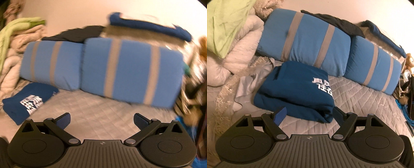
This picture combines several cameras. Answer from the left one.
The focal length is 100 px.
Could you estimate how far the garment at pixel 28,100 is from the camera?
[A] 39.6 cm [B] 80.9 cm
A

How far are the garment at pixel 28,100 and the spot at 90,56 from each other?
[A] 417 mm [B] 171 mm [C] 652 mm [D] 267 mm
A

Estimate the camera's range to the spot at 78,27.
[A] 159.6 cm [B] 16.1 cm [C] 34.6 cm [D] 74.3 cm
D

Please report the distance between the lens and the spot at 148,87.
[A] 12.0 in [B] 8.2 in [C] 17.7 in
C

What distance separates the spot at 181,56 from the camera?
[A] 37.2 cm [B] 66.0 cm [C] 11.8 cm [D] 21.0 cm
A

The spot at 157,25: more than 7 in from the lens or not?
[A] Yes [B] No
A

